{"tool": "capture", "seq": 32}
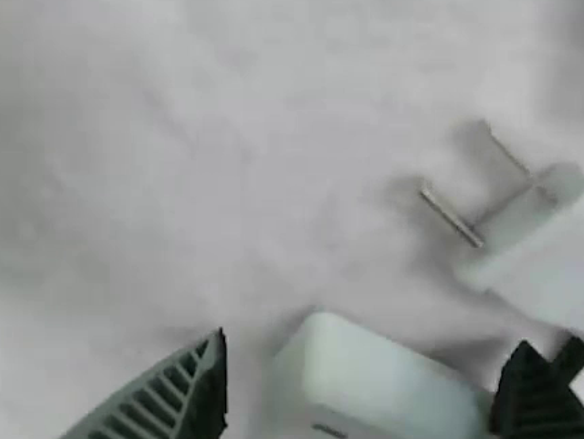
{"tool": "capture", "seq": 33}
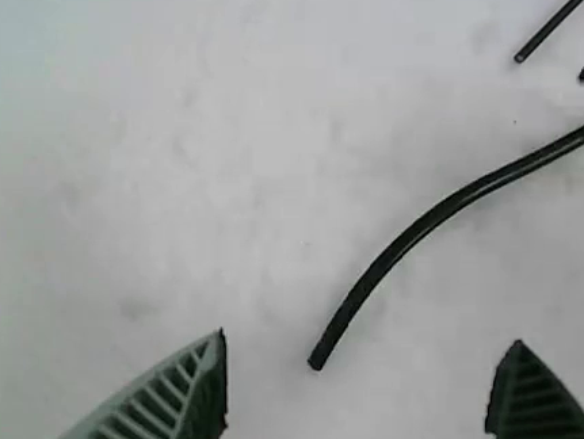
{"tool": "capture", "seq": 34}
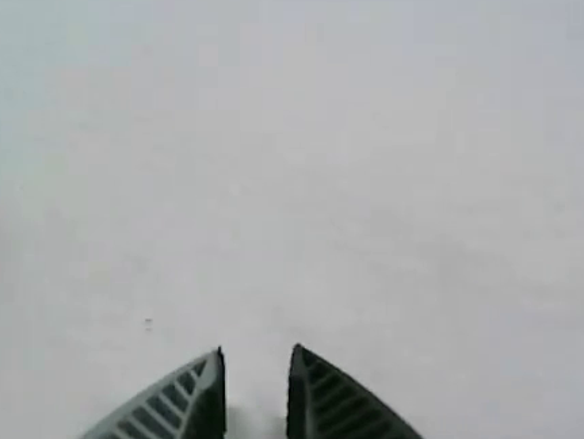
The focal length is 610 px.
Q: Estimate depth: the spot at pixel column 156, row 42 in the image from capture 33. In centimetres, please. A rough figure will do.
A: 19cm
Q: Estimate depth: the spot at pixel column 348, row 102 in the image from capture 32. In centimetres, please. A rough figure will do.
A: 9cm
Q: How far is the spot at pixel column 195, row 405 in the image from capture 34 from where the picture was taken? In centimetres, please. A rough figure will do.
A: 10cm
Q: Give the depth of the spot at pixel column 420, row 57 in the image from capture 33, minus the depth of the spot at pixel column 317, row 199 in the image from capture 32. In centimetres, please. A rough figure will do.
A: 8cm
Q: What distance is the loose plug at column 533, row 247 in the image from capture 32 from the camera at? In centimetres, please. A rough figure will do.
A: 10cm
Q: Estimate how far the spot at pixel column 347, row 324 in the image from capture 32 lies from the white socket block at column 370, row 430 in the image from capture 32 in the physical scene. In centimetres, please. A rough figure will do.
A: 2cm
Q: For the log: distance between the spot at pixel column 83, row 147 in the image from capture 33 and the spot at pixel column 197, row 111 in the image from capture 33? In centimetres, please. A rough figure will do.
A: 4cm
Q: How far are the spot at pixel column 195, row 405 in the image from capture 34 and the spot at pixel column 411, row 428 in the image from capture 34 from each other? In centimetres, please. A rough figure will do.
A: 4cm
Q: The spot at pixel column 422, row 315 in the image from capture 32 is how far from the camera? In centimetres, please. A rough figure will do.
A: 12cm
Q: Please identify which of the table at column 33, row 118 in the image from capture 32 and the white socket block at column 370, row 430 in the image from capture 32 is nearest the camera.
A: The table
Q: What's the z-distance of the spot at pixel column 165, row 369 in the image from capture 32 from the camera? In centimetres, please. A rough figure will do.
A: 11cm
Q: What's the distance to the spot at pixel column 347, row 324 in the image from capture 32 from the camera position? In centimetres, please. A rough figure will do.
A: 12cm
